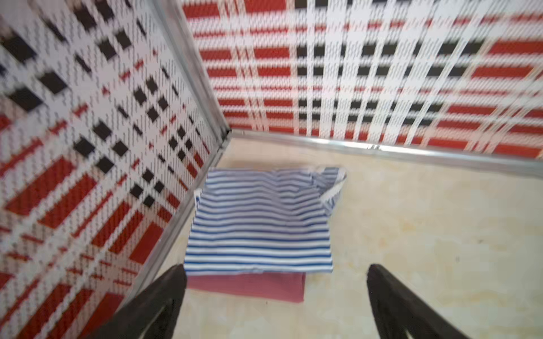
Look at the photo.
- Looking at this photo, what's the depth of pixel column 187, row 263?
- The depth is 25.4 cm.
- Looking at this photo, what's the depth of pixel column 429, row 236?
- The depth is 29.2 cm.
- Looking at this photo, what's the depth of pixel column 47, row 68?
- The depth is 20.7 cm.
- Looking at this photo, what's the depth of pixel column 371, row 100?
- The depth is 37.4 cm.
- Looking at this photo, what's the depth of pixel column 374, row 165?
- The depth is 38.0 cm.
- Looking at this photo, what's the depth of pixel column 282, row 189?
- The depth is 30.4 cm.
